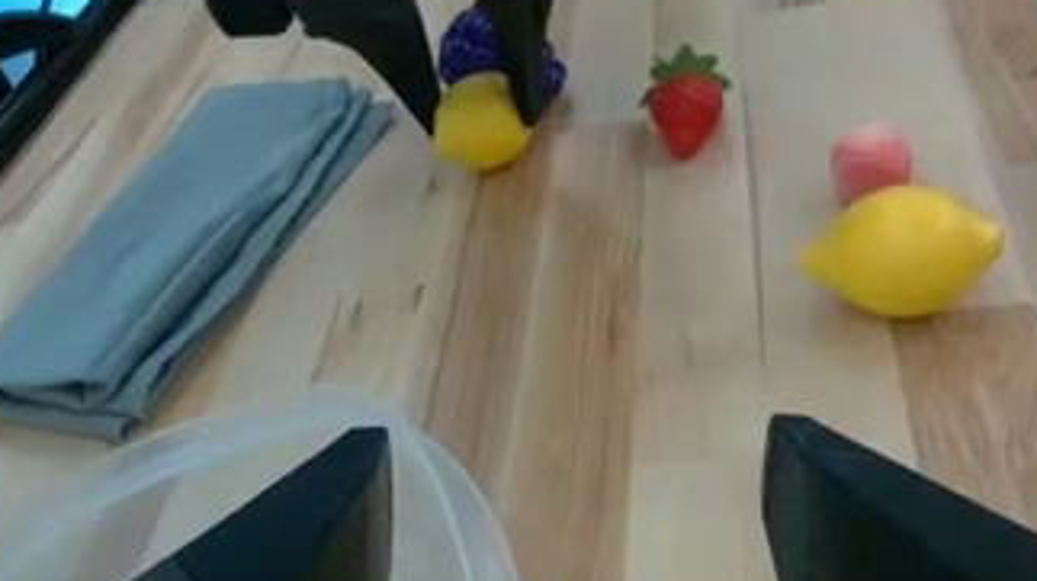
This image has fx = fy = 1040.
> Which direction, left or right as seen in the image, should the red strawberry at (682,101) be nudged to get it farther from the yellow fruit at (910,245)?
Left
> Making a two-panel strip of the yellow fruit at (910,245) and the red strawberry at (682,101) arranged as they are in the photo, which panel goes on the right, the yellow fruit at (910,245) or the red strawberry at (682,101)?
The yellow fruit
